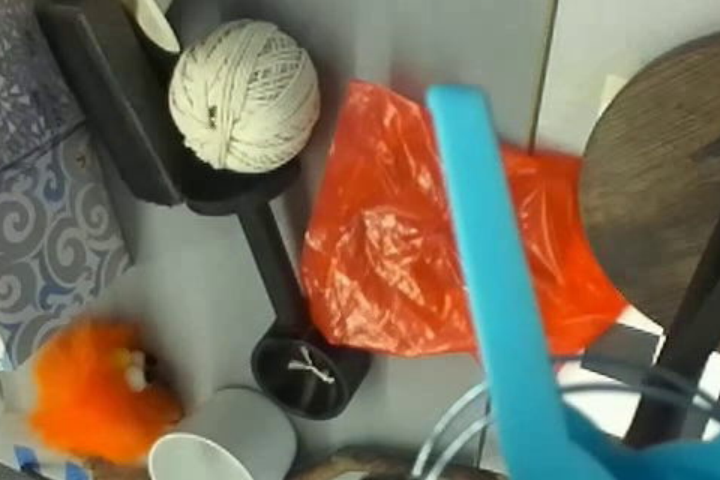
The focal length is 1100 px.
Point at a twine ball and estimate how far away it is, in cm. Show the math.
Position in the image: (243, 93)
Edges: (244, 21), (244, 171)
Size in pixels = 171 - 21 = 150 px
Actual size ~ 7.8 cm
Depth = focal length * actual size / size in pixels = 1100 * 7.8 / 150 = 57.2 cm
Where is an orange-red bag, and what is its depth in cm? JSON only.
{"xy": [383, 281], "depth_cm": 65.3}
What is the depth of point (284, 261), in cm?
67.4
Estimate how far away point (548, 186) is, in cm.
60.1
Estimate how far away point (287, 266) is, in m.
0.68
